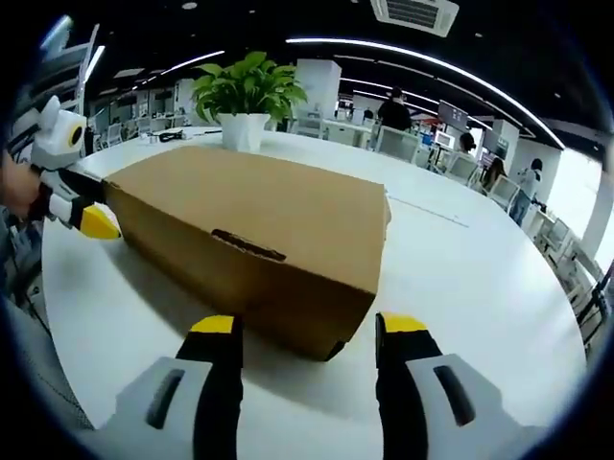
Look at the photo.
The point at column 295, row 386 and the point at column 190, row 173: which of them is farther from the lens? Return JSON. Answer: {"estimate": "point at column 190, row 173"}
Give me the depth of the point at column 444, row 326. [inches] Return JSON. Answer: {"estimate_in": 6.1}
What margin of depth does the point at column 256, row 132 have over the point at column 208, row 326? [inches] Return JSON. Answer: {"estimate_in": 19.9}
Give the depth of the point at column 389, row 308 relative to the camera. [inches] Return JSON. Answer: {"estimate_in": 6.9}
The point at column 295, row 386 and the point at column 190, row 173: distance? [inches] Return JSON. Answer: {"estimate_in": 7.8}
Distance, the point at column 254, row 342 to the point at column 256, row 132? [inches] Return JSON. Answer: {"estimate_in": 24.1}
